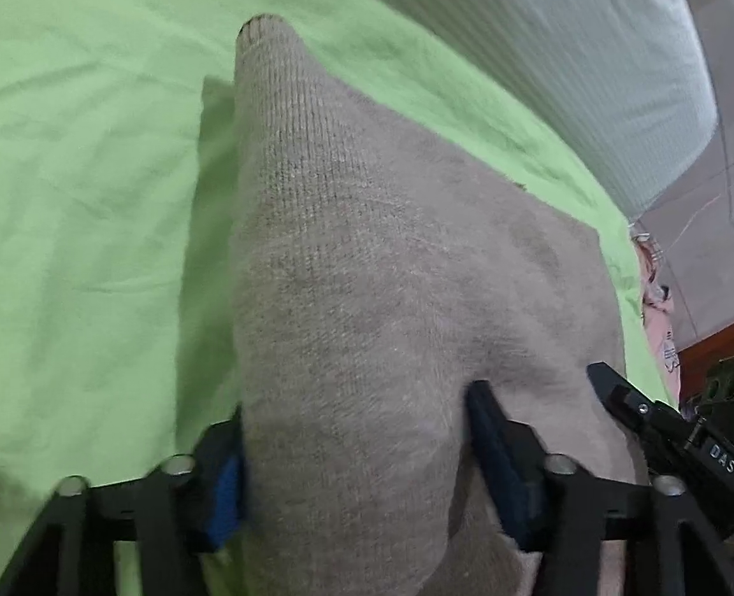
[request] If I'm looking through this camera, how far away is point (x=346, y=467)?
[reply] 7.8 centimetres.
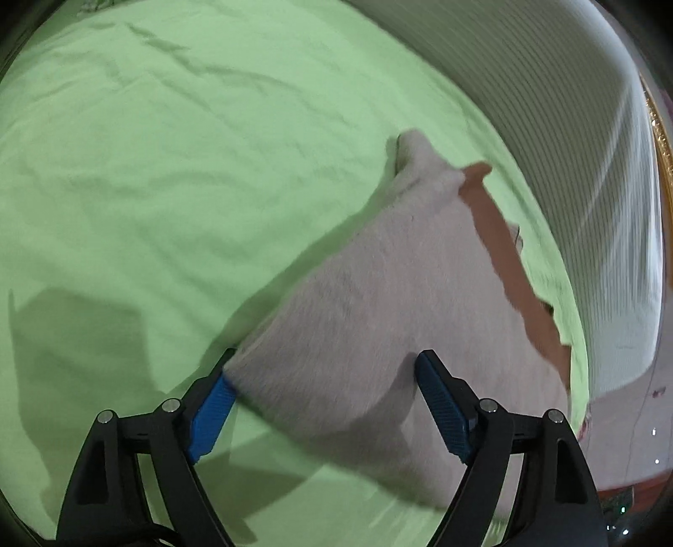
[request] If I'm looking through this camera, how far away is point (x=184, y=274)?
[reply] 9.5 centimetres.
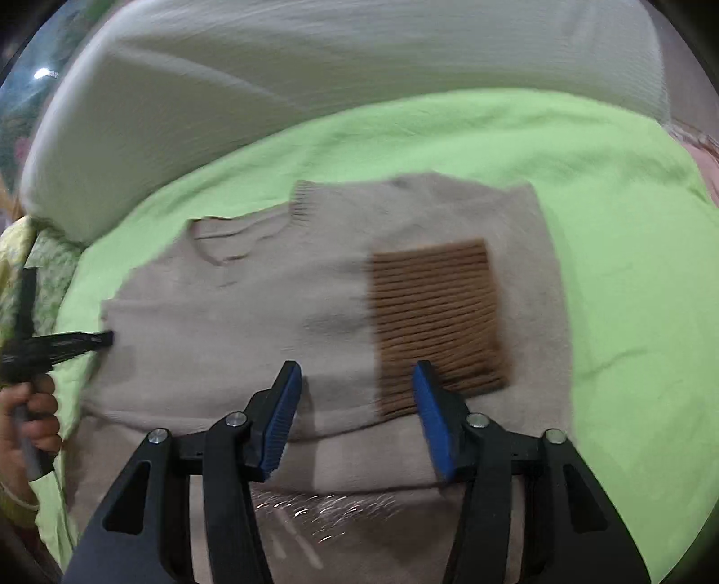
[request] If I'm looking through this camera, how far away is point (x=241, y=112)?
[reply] 27.8 centimetres.
